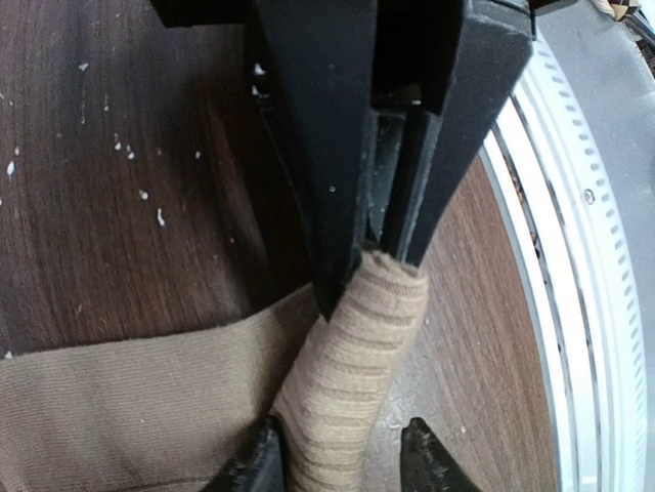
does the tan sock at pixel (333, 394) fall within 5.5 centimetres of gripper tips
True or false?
true
